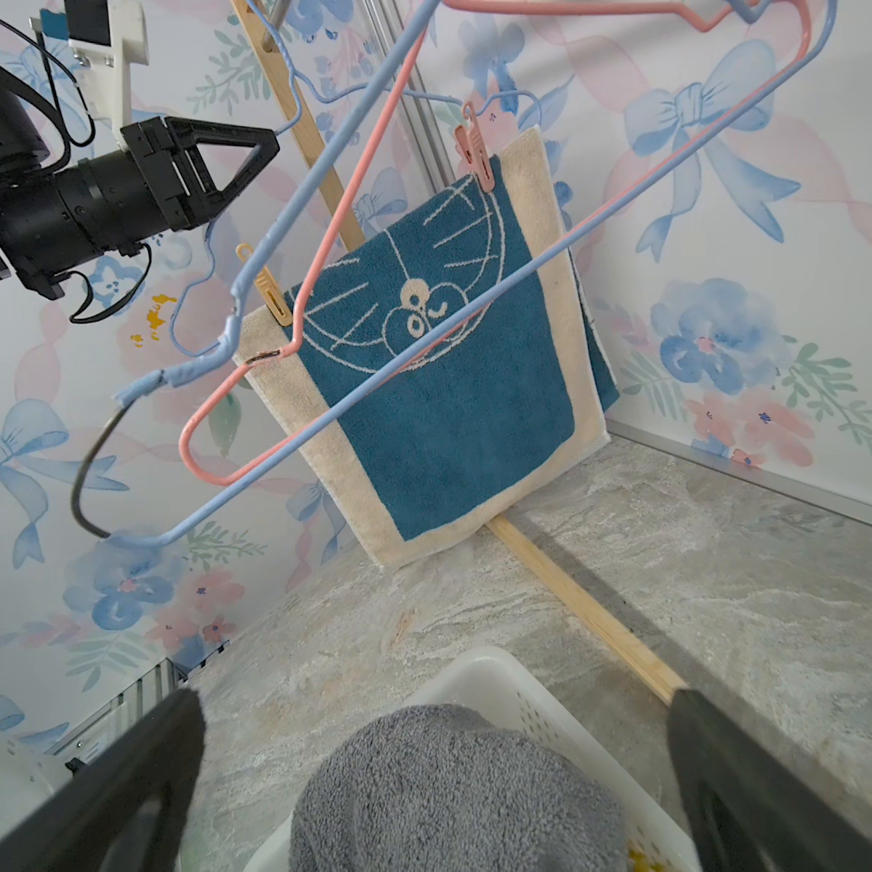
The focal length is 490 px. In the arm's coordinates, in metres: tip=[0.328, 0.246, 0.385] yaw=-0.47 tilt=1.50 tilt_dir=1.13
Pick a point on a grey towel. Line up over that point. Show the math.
Grey towel: at (455, 785)
Where the gripper would land: below the picture
Offset right in the picture: about -0.072 m
Offset up in the picture: about 0.089 m
Picture right, in the arm's axes = (cos(yaw), sin(yaw)) = (cos(-0.47), sin(-0.47)) = (0.892, -0.453)
Picture up, in the arm's axes = (-sin(yaw), cos(yaw)) = (0.453, 0.892)
Move = offset right * picture right + offset up * picture up = -0.072 * (0.892, -0.453) + 0.089 * (0.453, 0.892) = (-0.024, 0.112) m
Target = tip + move = (0.328, 0.246) + (-0.024, 0.112) = (0.304, 0.358) m
Length of the move = sqrt((-0.024)^2 + 0.112^2) = 0.115 m
Lined up before moving (within 0.02 m)? 0.115 >= 0.02, so no
